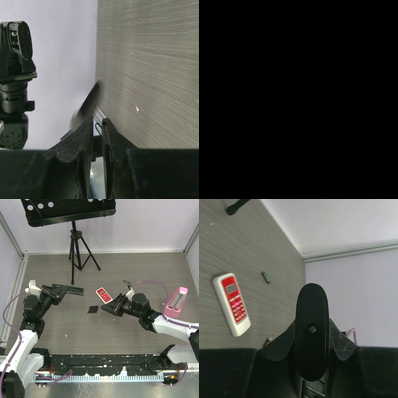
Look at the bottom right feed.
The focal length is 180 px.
Where along the depth axis is the green battery at (x=265, y=278), counting from the camera?
~557 mm
How far off is the spot at (x=286, y=337) from whoever took this picture?
~98 mm
Need depth of the spot at (x=361, y=328) from the camera.
~847 mm
in the picture how much farther away the spot at (x=388, y=323) is than the spot at (x=204, y=305)
~468 mm
camera to the spot at (x=290, y=288) distance pls
~751 mm
I'm wondering how far the green battery at (x=265, y=278) is from the spot at (x=204, y=305).
~238 mm
